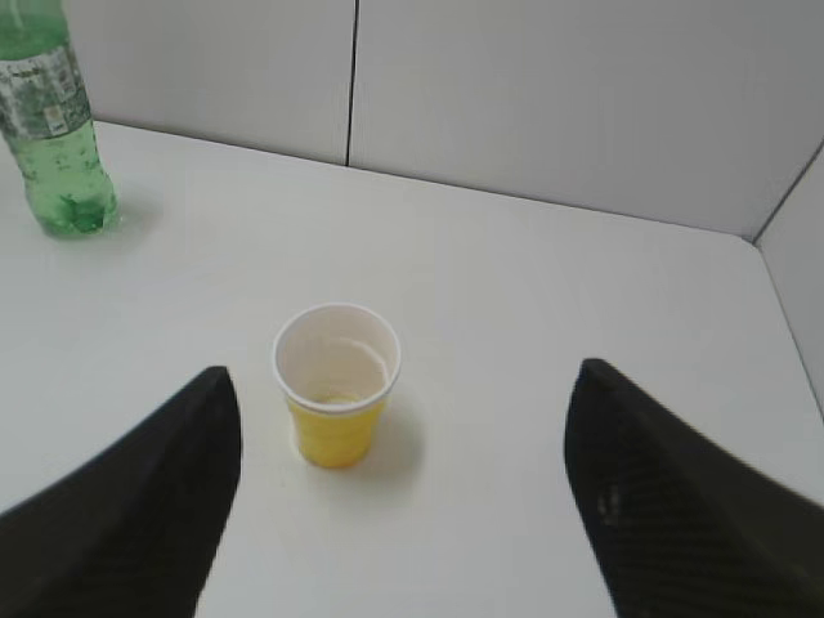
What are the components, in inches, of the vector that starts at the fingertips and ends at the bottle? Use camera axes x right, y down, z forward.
(-9.2, -5.0, 11.3)

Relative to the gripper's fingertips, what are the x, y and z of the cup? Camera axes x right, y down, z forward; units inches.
(-1.8, 0.6, 10.0)

